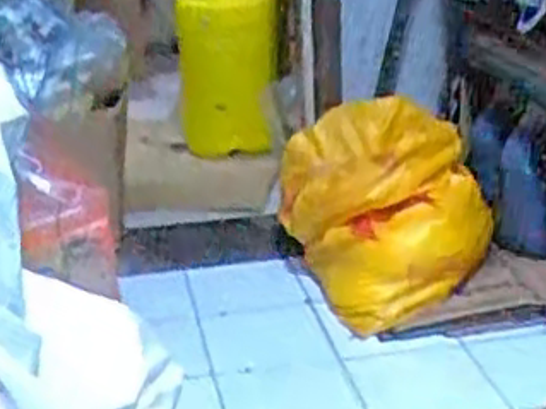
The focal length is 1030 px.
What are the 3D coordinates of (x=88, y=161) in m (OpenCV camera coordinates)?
(-0.341, -0.079, 1.875)

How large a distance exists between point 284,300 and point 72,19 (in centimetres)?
63.5

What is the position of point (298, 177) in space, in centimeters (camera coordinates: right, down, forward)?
(4.8, -5.1, 193.1)

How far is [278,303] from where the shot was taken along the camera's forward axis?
1.75m

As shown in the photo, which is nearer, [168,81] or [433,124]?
[433,124]

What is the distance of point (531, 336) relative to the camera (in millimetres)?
1678

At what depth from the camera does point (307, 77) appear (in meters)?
2.08

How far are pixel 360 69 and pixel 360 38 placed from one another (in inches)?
4.88

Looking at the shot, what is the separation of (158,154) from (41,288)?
1463 millimetres

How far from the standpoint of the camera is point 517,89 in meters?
1.65

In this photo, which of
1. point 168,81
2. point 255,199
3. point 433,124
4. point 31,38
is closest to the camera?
point 31,38

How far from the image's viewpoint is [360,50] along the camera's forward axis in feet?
6.30

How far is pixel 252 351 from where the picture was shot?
5.299 ft

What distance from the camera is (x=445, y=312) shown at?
5.660ft

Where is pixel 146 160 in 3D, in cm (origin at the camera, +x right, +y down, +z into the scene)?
(-32.2, -11.3, 259.5)

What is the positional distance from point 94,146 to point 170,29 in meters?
0.51

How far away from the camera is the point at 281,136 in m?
2.30

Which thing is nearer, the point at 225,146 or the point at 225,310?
the point at 225,310

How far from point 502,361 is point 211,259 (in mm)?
603

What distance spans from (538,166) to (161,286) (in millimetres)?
645

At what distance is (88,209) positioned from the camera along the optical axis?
1.50 m

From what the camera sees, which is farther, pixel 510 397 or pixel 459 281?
pixel 459 281

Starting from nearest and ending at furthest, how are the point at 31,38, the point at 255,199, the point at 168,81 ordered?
the point at 31,38 < the point at 168,81 < the point at 255,199
